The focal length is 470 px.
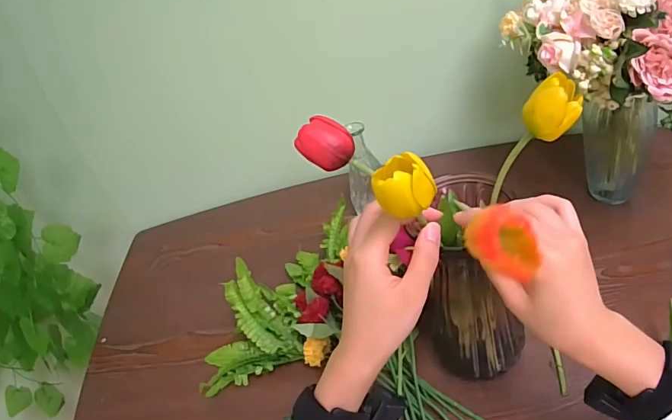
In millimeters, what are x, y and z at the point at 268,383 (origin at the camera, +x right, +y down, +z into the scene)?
(-88, 207, 542)

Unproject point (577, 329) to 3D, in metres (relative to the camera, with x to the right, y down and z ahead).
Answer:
(0.156, 0.075, 0.268)

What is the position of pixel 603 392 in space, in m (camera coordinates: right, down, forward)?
(0.202, 0.135, 0.293)

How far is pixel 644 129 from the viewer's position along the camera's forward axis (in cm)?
48.5

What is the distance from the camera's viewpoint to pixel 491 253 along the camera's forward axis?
22.9 centimetres

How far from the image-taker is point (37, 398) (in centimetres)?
70.8

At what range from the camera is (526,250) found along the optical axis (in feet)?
0.737

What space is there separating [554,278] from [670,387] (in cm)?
11.8

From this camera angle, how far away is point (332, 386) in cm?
32.3

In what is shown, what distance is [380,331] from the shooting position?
1.054 feet

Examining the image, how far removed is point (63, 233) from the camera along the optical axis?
0.681 meters

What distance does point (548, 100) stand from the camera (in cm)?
29.2

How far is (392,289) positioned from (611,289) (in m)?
0.335

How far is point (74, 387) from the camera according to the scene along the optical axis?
2.428 feet
